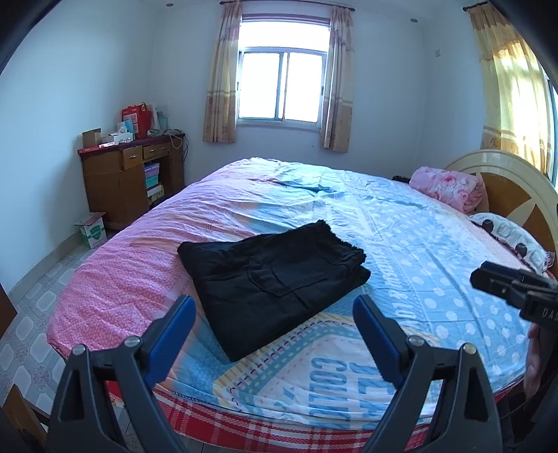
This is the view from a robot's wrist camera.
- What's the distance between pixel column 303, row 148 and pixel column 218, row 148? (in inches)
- 38.4 in.
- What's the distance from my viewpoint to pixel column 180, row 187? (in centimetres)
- 235.3 cm.
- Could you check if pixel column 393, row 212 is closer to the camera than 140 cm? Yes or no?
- Yes.
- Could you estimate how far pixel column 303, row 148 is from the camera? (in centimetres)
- 221.8 cm.
